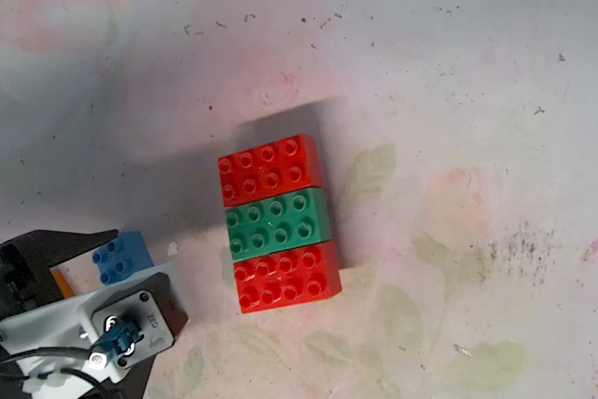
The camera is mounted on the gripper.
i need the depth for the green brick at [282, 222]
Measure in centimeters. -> roughly 28.8 centimeters
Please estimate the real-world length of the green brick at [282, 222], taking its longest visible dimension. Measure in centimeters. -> roughly 6.7 centimeters
